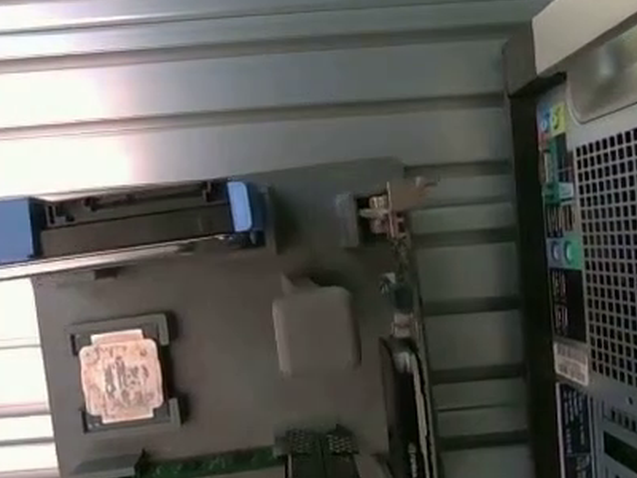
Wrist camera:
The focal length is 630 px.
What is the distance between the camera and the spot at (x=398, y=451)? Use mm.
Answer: 298 millimetres.
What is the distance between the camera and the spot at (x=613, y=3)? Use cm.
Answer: 24.6 centimetres.
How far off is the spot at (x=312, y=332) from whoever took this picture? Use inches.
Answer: 8.7 inches.
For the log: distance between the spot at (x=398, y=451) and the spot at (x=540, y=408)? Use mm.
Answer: 110 millimetres.
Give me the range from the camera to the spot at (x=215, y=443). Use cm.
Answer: 35.4 centimetres.
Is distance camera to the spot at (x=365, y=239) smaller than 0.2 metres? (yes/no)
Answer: No.
